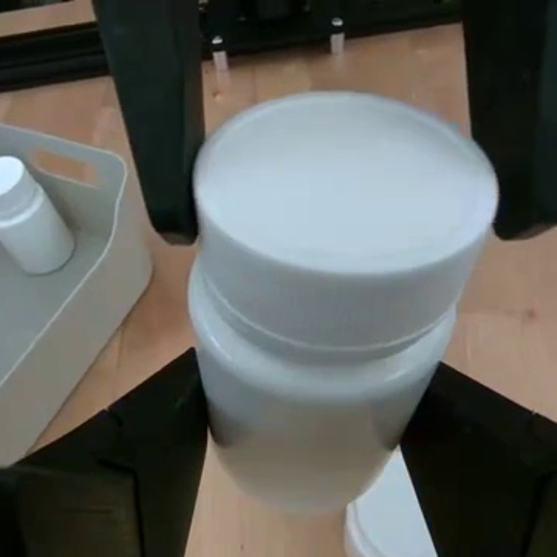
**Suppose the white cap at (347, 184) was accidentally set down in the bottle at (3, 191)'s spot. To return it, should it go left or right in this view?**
right

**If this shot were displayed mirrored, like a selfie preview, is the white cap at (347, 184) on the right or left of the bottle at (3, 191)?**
left

